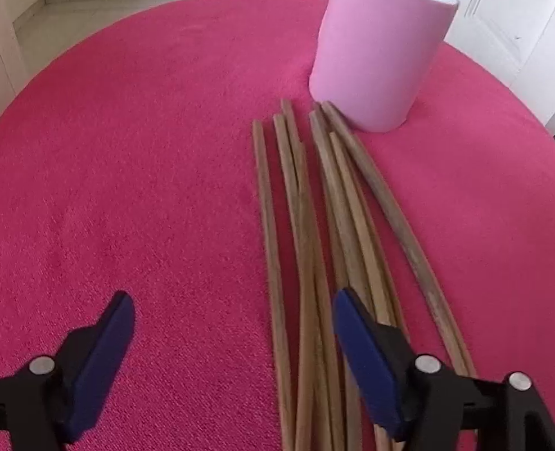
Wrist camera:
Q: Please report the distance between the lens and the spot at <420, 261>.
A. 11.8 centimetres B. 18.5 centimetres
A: B.
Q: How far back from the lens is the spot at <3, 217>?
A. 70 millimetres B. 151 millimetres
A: B.
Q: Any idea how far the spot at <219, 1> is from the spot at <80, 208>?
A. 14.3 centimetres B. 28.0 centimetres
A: B.
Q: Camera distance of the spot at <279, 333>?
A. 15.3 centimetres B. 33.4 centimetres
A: A.
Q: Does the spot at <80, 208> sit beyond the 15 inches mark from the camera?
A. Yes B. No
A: B.
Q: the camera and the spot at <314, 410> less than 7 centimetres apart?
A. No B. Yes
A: A.
